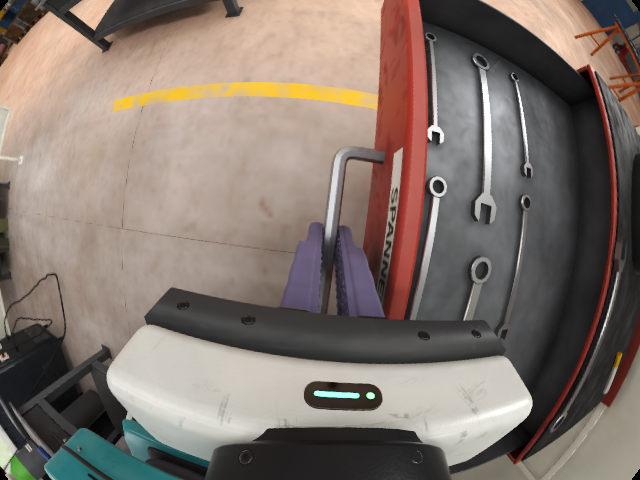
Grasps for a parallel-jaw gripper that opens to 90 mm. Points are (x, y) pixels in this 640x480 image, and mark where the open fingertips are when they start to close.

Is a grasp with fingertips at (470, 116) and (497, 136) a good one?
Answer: Yes

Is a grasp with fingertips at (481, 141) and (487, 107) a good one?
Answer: No

